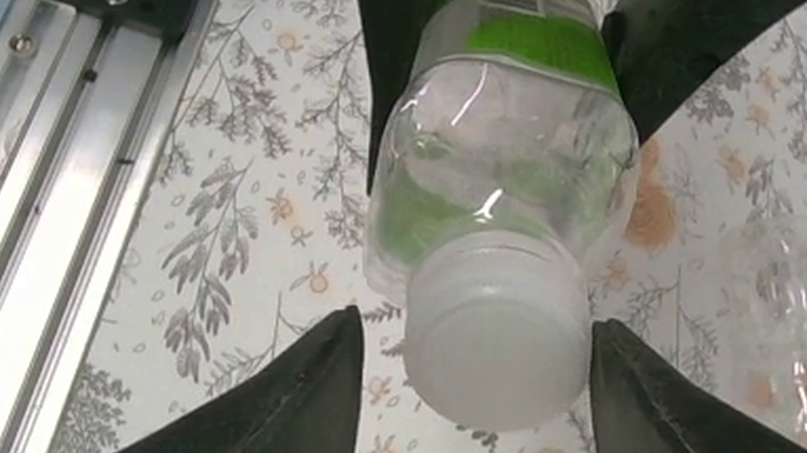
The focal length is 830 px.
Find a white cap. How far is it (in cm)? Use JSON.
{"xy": [496, 298], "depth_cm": 13.6}
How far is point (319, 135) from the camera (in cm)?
43.0
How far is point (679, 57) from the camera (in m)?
0.191
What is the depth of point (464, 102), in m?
0.170
